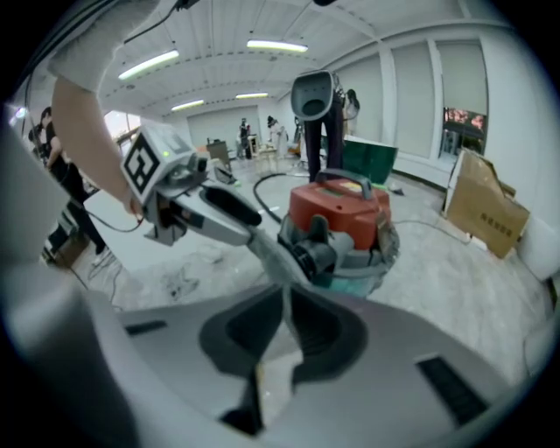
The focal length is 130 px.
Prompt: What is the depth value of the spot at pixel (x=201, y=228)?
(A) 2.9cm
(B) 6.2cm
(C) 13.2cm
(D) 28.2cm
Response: C

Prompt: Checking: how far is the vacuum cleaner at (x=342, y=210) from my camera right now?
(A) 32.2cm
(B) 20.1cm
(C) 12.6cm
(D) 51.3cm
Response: B

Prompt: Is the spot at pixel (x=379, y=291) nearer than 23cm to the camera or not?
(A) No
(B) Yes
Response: A

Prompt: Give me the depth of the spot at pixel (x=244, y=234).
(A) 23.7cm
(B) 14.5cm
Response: B

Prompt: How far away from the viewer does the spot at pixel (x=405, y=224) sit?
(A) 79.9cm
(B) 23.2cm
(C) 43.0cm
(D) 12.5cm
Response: A

